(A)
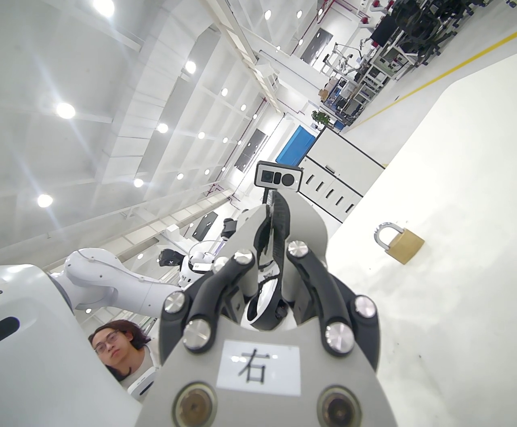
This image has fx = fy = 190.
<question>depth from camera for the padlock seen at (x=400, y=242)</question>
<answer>0.26 m</answer>
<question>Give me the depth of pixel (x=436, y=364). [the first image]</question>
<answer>0.15 m</answer>
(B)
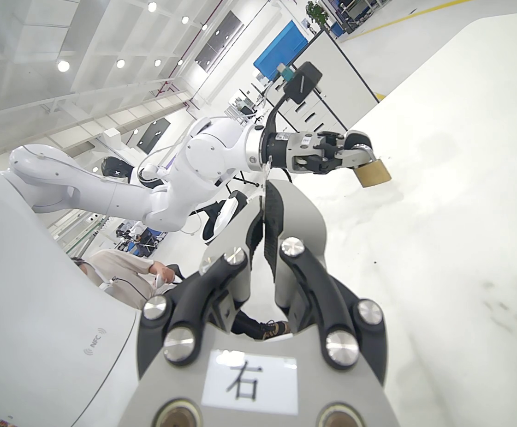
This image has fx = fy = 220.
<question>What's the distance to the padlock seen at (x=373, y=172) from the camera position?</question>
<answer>0.32 m</answer>
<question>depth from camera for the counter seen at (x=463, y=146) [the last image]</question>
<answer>0.27 m</answer>
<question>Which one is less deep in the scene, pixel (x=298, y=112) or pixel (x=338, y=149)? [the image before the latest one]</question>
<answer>pixel (x=338, y=149)</answer>
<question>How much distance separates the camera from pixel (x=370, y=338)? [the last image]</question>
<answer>0.07 m</answer>
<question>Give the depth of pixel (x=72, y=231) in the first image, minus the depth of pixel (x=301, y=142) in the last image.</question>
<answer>2.98 m</answer>
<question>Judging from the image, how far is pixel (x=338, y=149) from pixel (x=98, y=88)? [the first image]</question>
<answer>3.34 m</answer>
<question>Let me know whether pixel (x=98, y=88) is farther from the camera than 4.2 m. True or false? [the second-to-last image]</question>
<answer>false</answer>
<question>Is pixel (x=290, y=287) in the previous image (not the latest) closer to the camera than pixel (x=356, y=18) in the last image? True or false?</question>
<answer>true</answer>
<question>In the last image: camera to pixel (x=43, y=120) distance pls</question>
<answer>3.35 m</answer>
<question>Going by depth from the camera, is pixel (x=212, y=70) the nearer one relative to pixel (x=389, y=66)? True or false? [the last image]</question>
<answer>false</answer>
